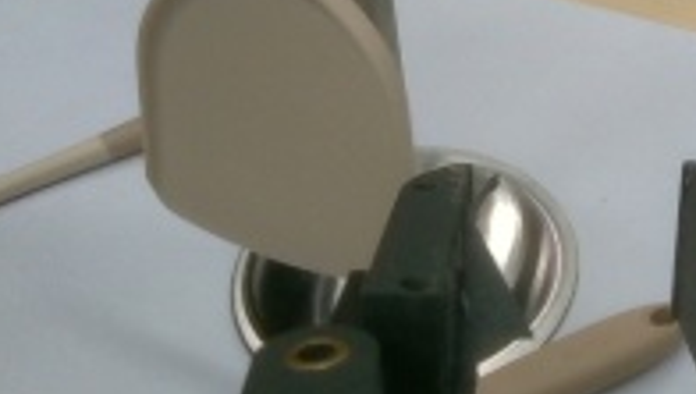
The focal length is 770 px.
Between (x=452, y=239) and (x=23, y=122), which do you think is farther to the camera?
(x=23, y=122)

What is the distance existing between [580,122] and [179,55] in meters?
0.23

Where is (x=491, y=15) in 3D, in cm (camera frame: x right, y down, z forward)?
(9.0, -11.3, 47.1)

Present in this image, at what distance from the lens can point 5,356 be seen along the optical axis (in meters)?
0.34

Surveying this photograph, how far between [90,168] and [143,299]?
0.329 feet

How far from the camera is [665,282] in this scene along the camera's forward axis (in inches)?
11.86

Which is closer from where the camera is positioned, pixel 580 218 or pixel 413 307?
pixel 413 307

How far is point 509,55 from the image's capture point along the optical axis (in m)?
0.44

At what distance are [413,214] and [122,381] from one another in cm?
25.1

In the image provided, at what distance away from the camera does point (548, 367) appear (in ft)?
0.86

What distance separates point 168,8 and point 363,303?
15.9 cm

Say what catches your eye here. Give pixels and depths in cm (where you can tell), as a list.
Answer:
- perforated skimmer [580,363]: 26.1 cm
- beige solid spatula [271,111]

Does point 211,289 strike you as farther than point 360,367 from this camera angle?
Yes

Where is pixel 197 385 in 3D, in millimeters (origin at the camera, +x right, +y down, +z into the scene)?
(-55, 71, 309)

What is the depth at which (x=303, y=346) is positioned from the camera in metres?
0.07

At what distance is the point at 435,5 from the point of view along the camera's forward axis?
49.0 cm

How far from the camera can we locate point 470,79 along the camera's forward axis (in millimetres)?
424

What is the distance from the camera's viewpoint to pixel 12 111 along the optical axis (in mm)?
463
